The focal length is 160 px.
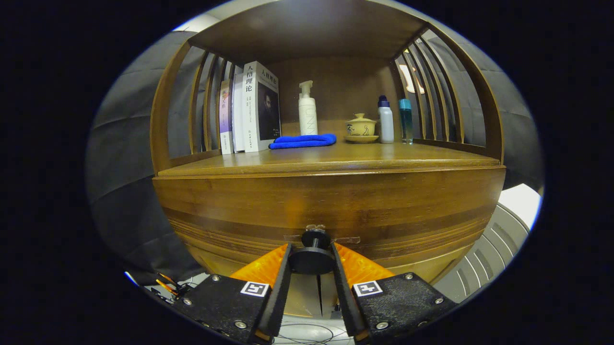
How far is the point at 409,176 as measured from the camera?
124 mm

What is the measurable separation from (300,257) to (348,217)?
59mm

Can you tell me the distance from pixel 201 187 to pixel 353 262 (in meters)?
0.189

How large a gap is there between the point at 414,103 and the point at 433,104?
126 mm

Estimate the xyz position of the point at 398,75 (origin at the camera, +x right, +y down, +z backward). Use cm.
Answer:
(28.4, -38.9, -34.5)

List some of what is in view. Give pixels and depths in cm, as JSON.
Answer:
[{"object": "small lidded tea bowl", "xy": [360, 128], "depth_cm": 33.7}, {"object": "teal bottle", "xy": [407, 120], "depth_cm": 33.3}, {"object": "round black knob", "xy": [312, 259], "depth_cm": 11.0}, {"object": "folded blue cloth", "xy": [303, 141], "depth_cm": 33.3}, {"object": "white pump bottle", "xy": [307, 109], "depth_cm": 35.3}, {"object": "countertop stand upright books", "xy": [249, 109], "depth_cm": 29.6}]

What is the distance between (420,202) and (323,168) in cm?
10.4

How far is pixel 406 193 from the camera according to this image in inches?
5.02

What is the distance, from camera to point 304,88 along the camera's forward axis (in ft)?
1.123

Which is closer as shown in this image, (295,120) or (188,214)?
(188,214)

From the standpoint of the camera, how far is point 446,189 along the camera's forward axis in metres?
0.118

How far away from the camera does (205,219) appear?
0.172m

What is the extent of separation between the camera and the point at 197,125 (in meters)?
0.268

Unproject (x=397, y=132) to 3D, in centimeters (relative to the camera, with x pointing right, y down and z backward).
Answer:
(27.3, -17.2, -42.9)

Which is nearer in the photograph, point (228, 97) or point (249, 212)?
point (249, 212)

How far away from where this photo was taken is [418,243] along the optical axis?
0.139 metres

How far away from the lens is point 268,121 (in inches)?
14.61

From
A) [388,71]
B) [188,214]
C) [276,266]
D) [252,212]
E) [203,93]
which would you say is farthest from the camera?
[388,71]
